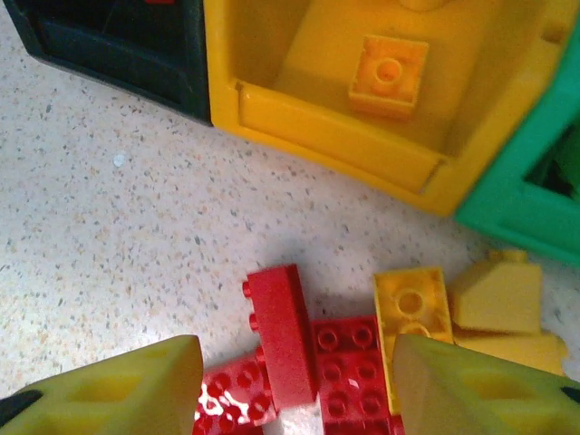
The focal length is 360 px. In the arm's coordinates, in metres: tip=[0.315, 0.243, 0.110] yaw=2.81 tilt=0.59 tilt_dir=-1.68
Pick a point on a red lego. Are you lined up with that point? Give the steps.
Red lego: pixel (281, 322)
Spot straight below the gripper: (323, 307)
Offset right in the image ≈ -0.018 m
Offset up in the image ≈ -0.003 m
Image right, in the arm's axes = (cos(yaw), sin(yaw)) = (cos(2.81), sin(2.81)) = (-0.946, 0.326)
Image up, in the arm's axes = (-sin(yaw), cos(yaw)) = (-0.326, -0.946)
Move = offset right × image right + offset up × image up = -0.018 × (-0.946, 0.326) + (-0.003) × (-0.326, -0.946) = (0.018, -0.003) m
Goal = tip + move = (0.315, 0.243) + (0.018, -0.003) = (0.333, 0.240) m
Distance to move = √(0.018² + (-0.003)²) = 0.018 m
Lined up (within 0.02 m)? 0.018 < 0.02, so yes
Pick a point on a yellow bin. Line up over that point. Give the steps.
Yellow bin: pixel (291, 63)
Spot straight below the gripper: (323, 307)
Offset right in the image ≈ -0.015 m
Offset up in the image ≈ 0.135 m
Image right, in the arm's axes = (cos(yaw), sin(yaw)) = (cos(2.81), sin(2.81)) = (-0.946, 0.326)
Image up, in the arm's axes = (-sin(yaw), cos(yaw)) = (-0.326, -0.946)
Move = offset right × image right + offset up × image up = -0.015 × (-0.946, 0.326) + 0.135 × (-0.326, -0.946) = (-0.030, -0.133) m
Goal = tip + move = (0.315, 0.243) + (-0.030, -0.133) = (0.285, 0.110) m
Distance to move = √((-0.030)² + (-0.133)²) = 0.136 m
Lined up before moving (within 0.02 m)? 0.136 ≥ 0.02, so no
